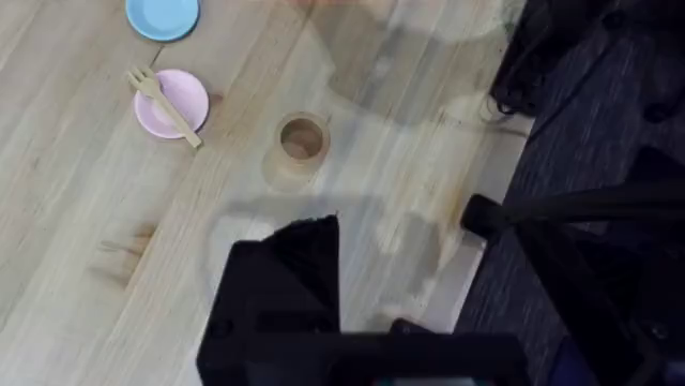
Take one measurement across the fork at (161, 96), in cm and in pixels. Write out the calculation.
Actual span ≈ 9.8 cm
Edge pixels: (132, 67), (190, 126)
Span in pixels = √((190 - 132)² + (126 - 67)²) = 83 px
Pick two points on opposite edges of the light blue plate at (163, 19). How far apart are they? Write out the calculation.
Actual span ≈ 7.3 cm
Edge pixels: (130, 20), (196, 20)
Span in pixels = 196 - 130 = 66 px
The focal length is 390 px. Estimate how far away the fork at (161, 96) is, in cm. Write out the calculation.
Distance from the camera = focal length × actual span / span in pixels = 390 × 9.8 / 83 = 46.0 cm
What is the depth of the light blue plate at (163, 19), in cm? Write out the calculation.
Distance from the camera = focal length × actual span / span in pixels = 390 × 7.3 / 66 = 43.1 cm
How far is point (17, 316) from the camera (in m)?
0.40
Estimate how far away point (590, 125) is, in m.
1.32
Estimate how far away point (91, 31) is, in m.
0.44
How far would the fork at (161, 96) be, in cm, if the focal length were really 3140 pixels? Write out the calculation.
Distance from the camera = focal length × actual span / span in pixels = 3140 × 9.8 / 83 = 370.7 cm
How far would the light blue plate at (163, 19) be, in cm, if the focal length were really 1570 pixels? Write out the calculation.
Distance from the camera = focal length × actual span / span in pixels = 1570 × 7.3 / 66 = 173.7 cm
